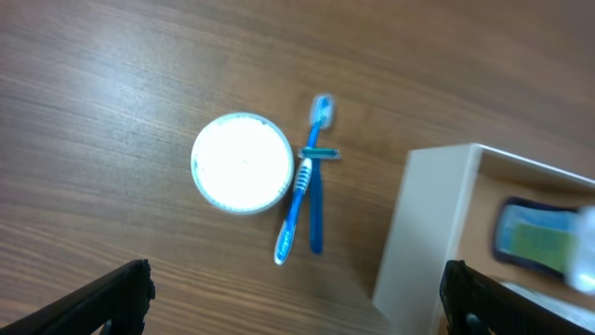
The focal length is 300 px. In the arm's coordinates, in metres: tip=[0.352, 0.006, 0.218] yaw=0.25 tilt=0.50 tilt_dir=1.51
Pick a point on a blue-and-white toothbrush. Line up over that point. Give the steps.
Blue-and-white toothbrush: pixel (323, 105)
Going straight down, the gripper lands at: (266, 212)
Gap right in the image ~ 0.060 m
Gap up in the image ~ 0.103 m
Image right, in the arm's axes = (cos(yaw), sin(yaw)) = (cos(0.25), sin(0.25)) = (0.969, 0.247)
Image up, in the arm's axes = (-sin(yaw), cos(yaw)) = (-0.247, 0.969)
Move = gap right * image right + gap up * image up = 0.060 * (0.969, 0.247) + 0.103 * (-0.247, 0.969) = (0.033, 0.115) m
New position = tip + move = (0.352, 0.006) + (0.033, 0.115) = (0.385, 0.121) m
Distance to move = sqrt(0.033**2 + 0.115**2) = 0.120 m
Lined up already (within 0.02 m)? 0.120 >= 0.02, so no
